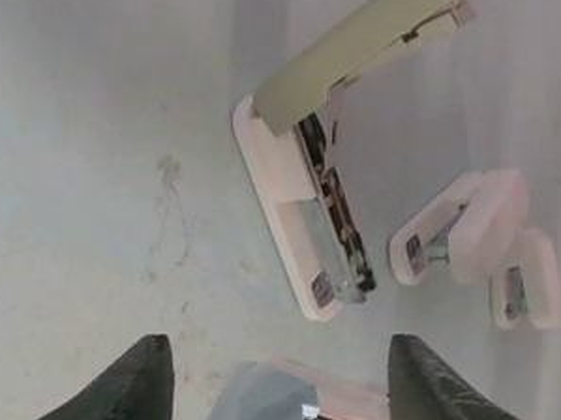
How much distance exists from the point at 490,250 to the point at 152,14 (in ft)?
0.673

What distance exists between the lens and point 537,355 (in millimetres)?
562

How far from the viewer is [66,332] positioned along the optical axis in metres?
0.269

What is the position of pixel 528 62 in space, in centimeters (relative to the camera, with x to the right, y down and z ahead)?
(17.2, -10.2, 56.4)

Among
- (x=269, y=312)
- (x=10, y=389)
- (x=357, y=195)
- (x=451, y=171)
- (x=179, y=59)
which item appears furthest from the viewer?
(x=451, y=171)

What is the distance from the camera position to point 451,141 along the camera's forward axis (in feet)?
1.557

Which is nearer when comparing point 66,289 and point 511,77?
point 66,289

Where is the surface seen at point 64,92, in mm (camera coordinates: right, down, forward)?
(-72, -39, 273)

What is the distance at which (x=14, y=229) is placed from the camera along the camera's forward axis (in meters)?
0.256

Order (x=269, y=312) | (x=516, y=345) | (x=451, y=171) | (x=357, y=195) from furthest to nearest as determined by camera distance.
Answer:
1. (x=516, y=345)
2. (x=451, y=171)
3. (x=357, y=195)
4. (x=269, y=312)

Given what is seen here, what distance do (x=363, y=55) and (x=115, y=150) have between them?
0.305 feet

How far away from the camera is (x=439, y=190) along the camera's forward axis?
465 mm

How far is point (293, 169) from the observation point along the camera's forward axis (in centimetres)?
32.9

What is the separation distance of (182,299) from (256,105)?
0.265 feet

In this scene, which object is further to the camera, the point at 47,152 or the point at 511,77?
the point at 511,77

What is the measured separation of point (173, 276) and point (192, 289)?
0.011 m

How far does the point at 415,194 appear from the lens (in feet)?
1.452

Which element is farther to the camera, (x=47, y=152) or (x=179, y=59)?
(x=179, y=59)

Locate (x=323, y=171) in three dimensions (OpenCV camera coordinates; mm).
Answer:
(18, -15, 326)

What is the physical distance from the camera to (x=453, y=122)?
47.8 centimetres

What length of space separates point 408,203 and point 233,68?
143 millimetres

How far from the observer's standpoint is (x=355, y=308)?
15.53 inches

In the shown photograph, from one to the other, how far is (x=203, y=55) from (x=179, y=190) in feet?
0.184
